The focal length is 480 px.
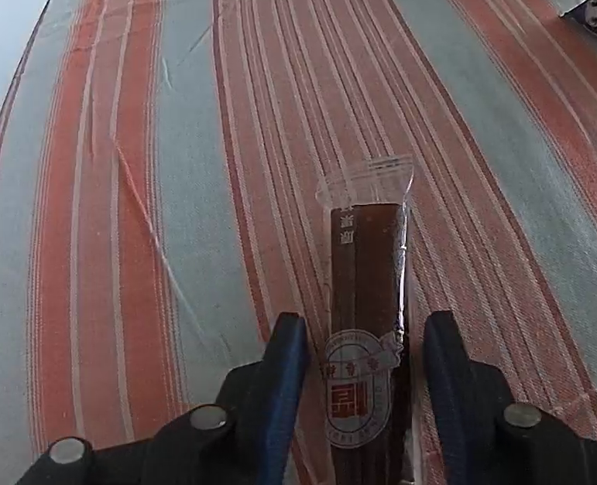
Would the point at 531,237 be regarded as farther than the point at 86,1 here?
No

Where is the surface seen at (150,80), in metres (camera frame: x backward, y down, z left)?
(-0.190, -0.067, 0.065)

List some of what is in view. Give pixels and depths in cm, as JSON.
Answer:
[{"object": "cloth", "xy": [217, 76], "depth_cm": 18.5}, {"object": "brown bar", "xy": [368, 363], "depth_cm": 10.9}]

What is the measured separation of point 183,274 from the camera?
0.14 metres

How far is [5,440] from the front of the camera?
0.412 feet

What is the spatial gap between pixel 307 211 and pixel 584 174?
0.10 m

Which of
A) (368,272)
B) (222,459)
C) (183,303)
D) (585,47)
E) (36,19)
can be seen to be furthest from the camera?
(36,19)

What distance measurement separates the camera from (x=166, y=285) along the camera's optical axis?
0.14m

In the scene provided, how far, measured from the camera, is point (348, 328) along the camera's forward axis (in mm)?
115

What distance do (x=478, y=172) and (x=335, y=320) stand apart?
7.2 centimetres

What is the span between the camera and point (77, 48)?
8.35 inches

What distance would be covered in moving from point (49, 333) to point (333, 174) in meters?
0.11

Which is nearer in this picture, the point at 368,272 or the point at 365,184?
the point at 368,272

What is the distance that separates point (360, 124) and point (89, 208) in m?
0.10

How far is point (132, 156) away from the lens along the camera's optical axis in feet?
0.56

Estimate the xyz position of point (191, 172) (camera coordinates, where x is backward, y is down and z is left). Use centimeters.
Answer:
(-16.3, -2.4, 3.8)

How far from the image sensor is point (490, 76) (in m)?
0.17

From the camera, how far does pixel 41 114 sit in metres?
0.19
